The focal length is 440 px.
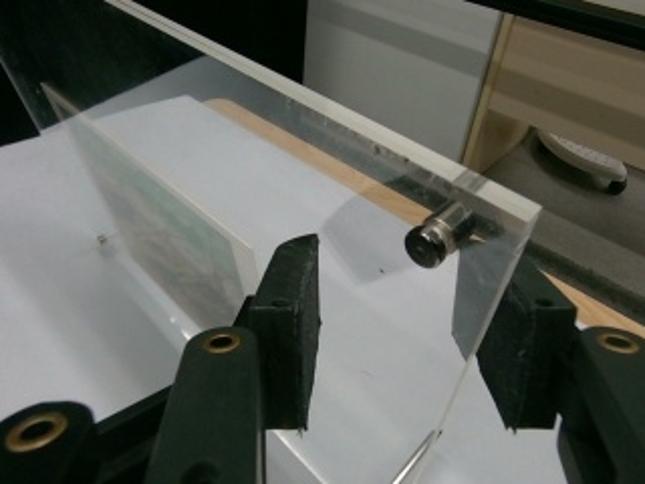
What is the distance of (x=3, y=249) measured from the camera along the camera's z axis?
0.388m

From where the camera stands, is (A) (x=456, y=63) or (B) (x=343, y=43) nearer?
(A) (x=456, y=63)

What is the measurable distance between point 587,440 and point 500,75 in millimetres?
1397

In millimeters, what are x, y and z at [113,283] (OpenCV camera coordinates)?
(-167, 33, 365)

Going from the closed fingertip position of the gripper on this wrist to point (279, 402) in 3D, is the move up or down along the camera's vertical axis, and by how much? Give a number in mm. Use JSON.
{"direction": "down", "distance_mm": 22}

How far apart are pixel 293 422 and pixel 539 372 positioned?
0.044 meters

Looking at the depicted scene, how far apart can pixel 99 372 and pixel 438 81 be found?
4.366ft

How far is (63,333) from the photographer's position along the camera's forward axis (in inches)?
12.87

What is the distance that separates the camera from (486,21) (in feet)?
3.897

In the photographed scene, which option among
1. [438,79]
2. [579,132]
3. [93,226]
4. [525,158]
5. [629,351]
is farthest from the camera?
[525,158]

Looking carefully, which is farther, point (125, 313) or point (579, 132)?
point (579, 132)

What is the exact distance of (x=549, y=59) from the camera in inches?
45.31

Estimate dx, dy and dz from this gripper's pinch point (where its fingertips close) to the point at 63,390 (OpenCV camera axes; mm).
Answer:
(-183, 89, 183)

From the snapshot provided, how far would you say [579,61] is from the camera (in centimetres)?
110.1

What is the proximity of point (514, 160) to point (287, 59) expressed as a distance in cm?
96.4

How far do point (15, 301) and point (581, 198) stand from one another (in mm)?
1683

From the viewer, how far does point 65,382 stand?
0.298 metres

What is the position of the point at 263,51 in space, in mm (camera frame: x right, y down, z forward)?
(-176, -573, 1330)

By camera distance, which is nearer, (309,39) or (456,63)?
(456,63)

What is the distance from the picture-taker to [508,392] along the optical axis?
0.080 m

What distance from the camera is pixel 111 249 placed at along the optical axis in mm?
395

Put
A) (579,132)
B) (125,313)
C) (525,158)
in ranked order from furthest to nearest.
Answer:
(525,158), (579,132), (125,313)

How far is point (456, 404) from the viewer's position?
0.965 feet

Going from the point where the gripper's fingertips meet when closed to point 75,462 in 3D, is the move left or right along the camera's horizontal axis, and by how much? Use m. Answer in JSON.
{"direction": "left", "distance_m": 0.046}

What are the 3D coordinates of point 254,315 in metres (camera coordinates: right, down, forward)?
(-0.011, 0.012, 0.074)

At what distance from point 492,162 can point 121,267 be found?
61.45 inches

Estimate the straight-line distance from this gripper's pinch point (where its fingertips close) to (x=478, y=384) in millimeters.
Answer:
236
